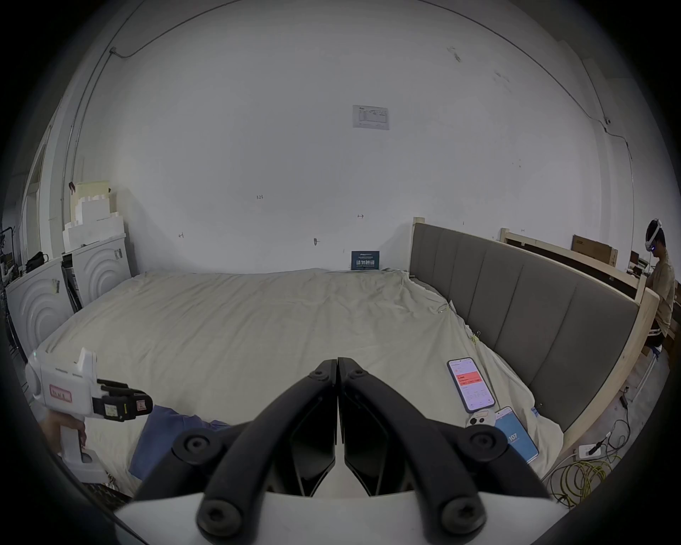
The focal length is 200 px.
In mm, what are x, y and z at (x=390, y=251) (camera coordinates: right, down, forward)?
(315, -136, 1248)

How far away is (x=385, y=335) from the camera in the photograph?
22.93 inches

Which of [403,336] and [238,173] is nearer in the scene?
[403,336]

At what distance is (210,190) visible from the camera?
1.049 m

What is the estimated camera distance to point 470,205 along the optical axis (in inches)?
46.16

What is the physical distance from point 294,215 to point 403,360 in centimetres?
98.1

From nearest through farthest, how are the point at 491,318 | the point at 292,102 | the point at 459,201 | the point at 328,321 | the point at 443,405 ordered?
the point at 443,405 < the point at 491,318 < the point at 328,321 < the point at 292,102 < the point at 459,201

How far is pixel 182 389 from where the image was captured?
33.2 cm

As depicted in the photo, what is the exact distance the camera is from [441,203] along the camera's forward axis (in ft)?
3.819

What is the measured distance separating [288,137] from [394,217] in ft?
2.664

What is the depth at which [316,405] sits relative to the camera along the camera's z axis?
0.068 metres

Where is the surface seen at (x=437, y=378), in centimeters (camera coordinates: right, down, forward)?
(23.5, 25.5, 41.1)

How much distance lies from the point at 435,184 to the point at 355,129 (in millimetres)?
605

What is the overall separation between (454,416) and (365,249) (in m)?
1.034

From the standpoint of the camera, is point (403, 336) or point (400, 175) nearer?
point (403, 336)

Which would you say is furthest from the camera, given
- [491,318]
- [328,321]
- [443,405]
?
[328,321]

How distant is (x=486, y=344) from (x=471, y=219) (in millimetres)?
1073

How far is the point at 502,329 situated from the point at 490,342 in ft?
0.207

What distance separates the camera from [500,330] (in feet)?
1.365

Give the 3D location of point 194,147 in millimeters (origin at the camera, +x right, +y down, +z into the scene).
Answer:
(-977, -839, 940)

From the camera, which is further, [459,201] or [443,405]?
[459,201]

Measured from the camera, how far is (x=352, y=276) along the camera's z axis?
1.104 meters

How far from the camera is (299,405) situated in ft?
0.207
